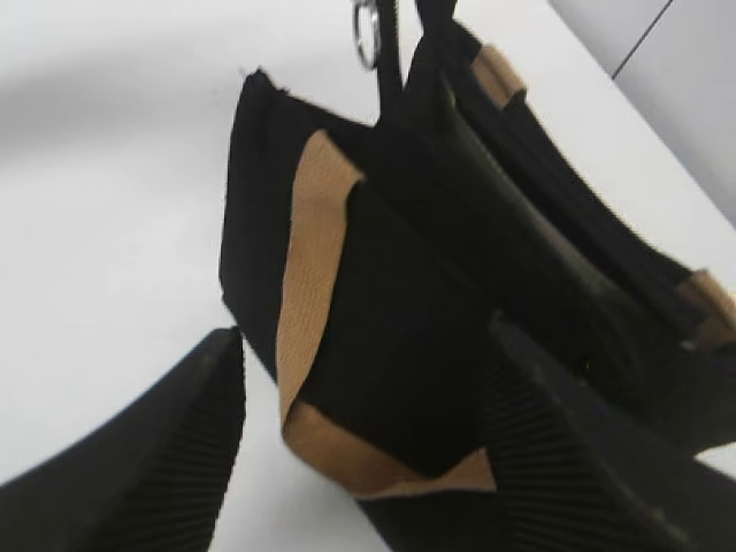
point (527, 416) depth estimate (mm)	94
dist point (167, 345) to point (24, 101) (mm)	206
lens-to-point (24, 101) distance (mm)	394
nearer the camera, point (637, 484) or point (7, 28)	point (637, 484)
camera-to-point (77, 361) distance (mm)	332
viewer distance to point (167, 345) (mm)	340
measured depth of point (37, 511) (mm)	61
